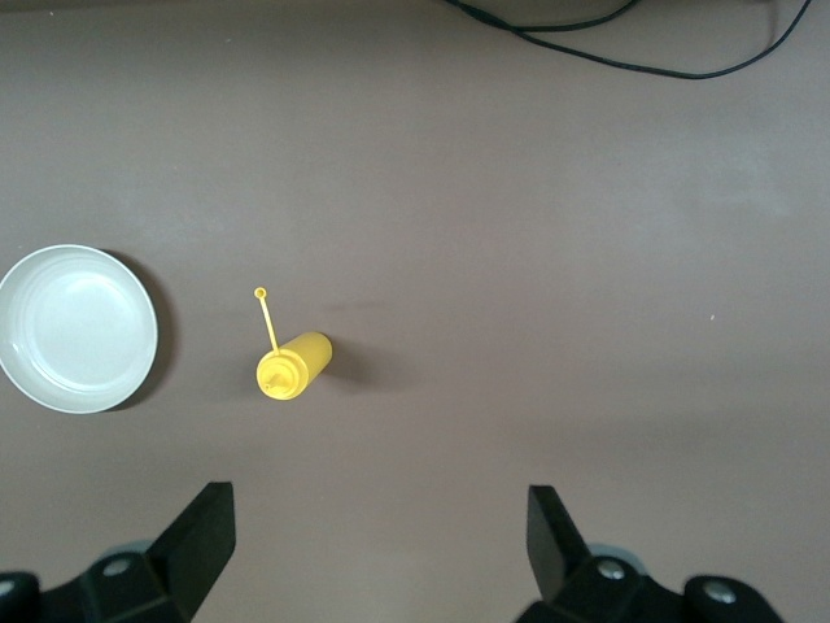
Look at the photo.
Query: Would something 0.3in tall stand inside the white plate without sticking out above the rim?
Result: yes
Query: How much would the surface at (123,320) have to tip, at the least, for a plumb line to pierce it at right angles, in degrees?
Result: 1
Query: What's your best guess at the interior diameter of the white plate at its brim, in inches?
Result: 7.3
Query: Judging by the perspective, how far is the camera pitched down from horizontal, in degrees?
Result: 84
